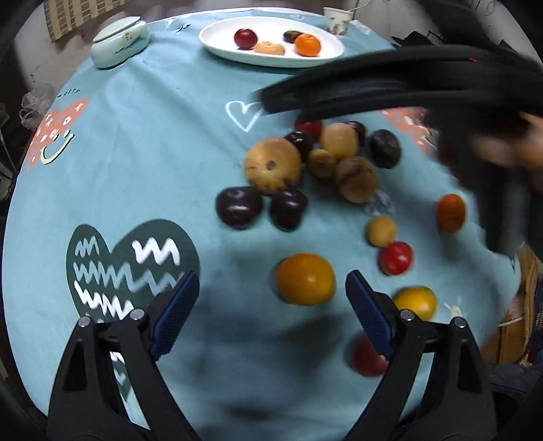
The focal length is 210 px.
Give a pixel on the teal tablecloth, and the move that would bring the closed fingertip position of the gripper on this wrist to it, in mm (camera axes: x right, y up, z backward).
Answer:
[152,152], offset (-115, 96, -43)

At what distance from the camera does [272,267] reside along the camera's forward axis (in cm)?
15.1

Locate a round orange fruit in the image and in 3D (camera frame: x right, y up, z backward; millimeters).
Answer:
(305,278), at (22, -40, -126)

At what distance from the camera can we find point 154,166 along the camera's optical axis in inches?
6.64

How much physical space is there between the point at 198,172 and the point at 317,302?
14.1 centimetres

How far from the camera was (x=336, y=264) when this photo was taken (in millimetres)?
157

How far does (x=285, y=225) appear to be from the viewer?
15.2 cm

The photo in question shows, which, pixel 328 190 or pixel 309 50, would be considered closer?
pixel 328 190

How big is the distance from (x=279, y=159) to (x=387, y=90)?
10.4 cm

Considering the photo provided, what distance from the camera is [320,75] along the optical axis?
6.5 cm

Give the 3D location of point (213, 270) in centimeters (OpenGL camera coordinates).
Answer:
(-4.2, -4.0, -14.4)

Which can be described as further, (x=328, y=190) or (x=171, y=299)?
(x=328, y=190)

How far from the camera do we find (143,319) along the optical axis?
0.065m

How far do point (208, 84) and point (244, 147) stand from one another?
0.400 feet

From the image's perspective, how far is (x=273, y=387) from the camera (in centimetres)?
11.4

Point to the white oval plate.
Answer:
[217, 37]

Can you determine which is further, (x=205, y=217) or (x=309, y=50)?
(x=309, y=50)

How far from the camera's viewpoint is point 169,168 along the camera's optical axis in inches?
6.70

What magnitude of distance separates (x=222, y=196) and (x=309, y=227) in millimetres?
73

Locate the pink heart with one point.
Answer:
(51, 132)

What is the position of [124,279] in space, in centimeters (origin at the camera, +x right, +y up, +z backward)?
(-11.3, -4.9, -12.6)
